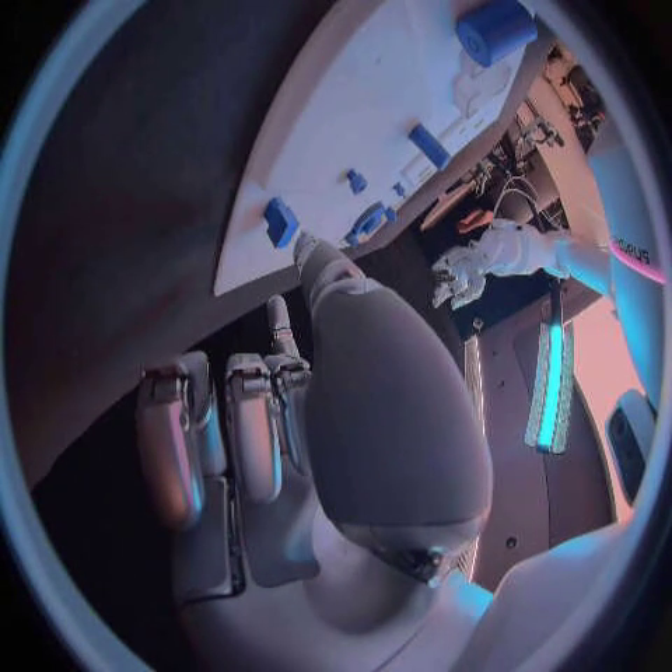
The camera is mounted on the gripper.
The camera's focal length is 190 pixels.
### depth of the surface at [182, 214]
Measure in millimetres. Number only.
81

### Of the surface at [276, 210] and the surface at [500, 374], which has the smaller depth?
surface at [276, 210]

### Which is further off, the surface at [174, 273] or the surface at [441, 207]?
surface at [441, 207]

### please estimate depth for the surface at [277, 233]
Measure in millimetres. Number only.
123

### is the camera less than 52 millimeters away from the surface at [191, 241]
no

